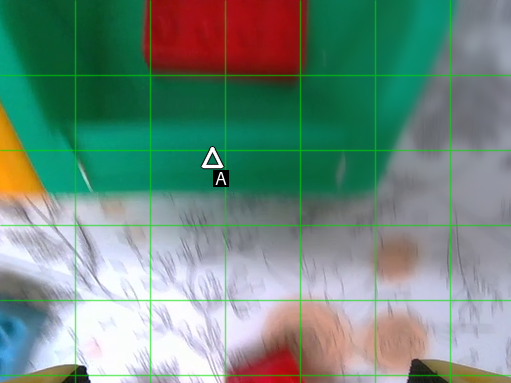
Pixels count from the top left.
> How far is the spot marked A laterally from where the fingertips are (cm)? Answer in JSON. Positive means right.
{"right_cm": -1.2}
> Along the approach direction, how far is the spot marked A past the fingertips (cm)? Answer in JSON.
{"answer_cm": 6.2}
